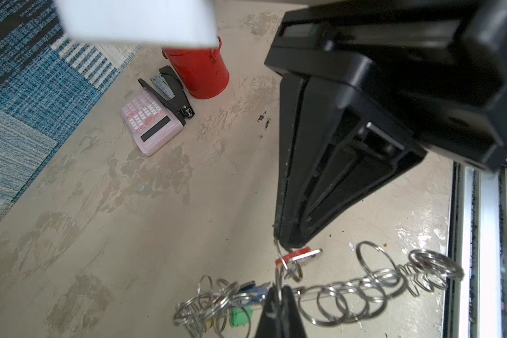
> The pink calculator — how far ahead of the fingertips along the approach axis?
Approx. 35.9cm.
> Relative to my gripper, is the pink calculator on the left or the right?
Pretty sure it's left.
